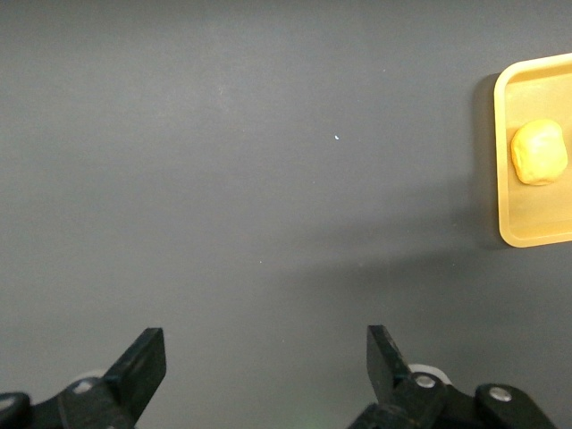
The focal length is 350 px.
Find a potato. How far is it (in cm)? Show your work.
Location: (538, 151)
Opposite edges: (531, 121), (545, 183)
Apparent size = √((545 - 531)² + (183 - 121)²) = 64 px
Real size ≈ 8.9 cm
Depth = focal length · real size / apparent size = 350 · 8.9 / 64 = 48.7 cm
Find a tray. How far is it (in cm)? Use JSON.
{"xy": [526, 237], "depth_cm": 52.2}
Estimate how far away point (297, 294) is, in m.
0.566
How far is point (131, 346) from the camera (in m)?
0.131
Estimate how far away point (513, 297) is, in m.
0.560
